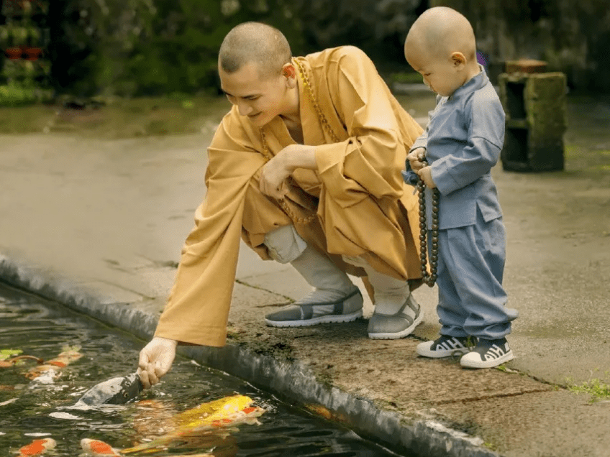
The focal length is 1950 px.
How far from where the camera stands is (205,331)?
20.3 feet

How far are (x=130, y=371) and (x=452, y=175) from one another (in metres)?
1.70

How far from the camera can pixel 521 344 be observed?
20.5 feet

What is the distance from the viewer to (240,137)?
669 centimetres

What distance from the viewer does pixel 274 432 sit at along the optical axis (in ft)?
18.6

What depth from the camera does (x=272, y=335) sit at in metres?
6.80

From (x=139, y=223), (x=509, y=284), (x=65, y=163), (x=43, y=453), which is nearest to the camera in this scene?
(x=43, y=453)

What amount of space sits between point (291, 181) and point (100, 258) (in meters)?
2.96

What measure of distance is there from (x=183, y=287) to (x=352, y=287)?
981 millimetres

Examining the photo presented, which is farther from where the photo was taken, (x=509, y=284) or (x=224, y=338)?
(x=509, y=284)

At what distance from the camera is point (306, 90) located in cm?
649

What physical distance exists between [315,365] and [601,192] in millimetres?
5163

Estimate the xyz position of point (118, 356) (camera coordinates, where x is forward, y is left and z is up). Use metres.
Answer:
(7.22, 0.69, -0.47)

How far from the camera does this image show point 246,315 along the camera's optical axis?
734cm

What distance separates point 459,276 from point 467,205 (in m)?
0.21

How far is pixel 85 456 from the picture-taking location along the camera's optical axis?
529 cm

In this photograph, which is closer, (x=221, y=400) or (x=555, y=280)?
(x=221, y=400)

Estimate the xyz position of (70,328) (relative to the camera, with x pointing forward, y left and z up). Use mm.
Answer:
(7988, 957, -407)

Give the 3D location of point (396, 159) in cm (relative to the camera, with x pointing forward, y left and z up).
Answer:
(624, -29, 22)

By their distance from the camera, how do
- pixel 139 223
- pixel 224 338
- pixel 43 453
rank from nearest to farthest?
1. pixel 43 453
2. pixel 224 338
3. pixel 139 223

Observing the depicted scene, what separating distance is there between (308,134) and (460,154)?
3.04 feet

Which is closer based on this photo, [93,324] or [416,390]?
[416,390]

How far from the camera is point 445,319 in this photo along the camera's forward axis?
19.9 feet
